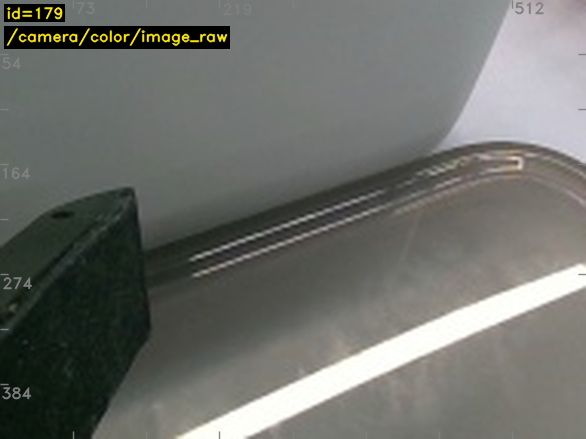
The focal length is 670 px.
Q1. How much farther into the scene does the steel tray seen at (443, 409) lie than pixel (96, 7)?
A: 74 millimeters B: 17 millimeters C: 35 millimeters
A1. C

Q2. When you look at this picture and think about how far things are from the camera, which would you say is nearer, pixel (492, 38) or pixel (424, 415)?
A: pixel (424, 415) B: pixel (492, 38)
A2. A

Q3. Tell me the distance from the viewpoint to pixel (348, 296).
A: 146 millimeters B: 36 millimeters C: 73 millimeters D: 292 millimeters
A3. A

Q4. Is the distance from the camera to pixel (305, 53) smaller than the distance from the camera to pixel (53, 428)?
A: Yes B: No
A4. B

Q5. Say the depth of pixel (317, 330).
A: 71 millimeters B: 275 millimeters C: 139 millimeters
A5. C

